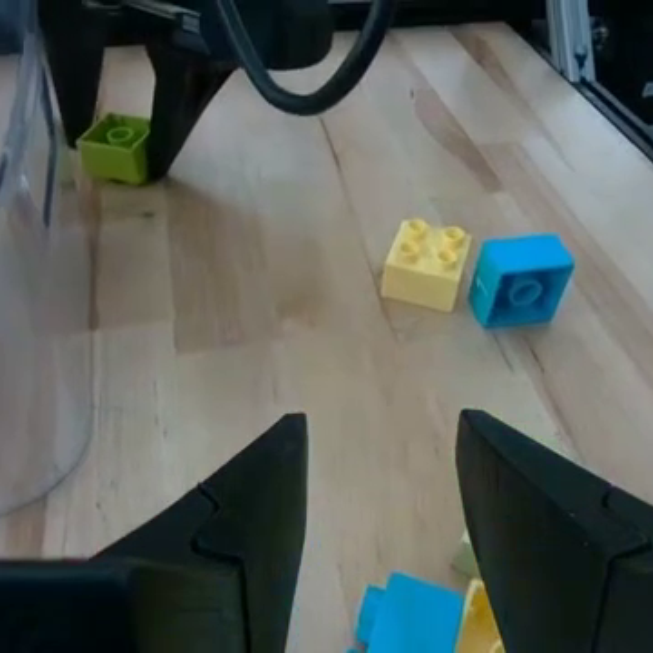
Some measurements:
**If the image were spun half a turn in its own plane, would the green block at column 113, row 144 lie to the left or right of the yellow block at column 430, row 247?
A. left B. right**
B

**Is it wrong to say the green block at column 113, row 144 isn't to the right of the yellow block at column 430, row 247?
A. yes B. no**
B

**Counting pixel columns from the left edge, does the blue block at column 523, row 269 come before the middle column?
A. no B. yes**
A

**If y increases upward from the bottom of the image, is the y of the green block at column 113, row 144 minus the y of the yellow block at column 430, row 247 negative or positive?
A. positive B. negative**
A

**If you stood behind the camera looking the way it points, which hand would be on the side of the blue block at column 523, row 269: left or right?
A. right B. left**
A

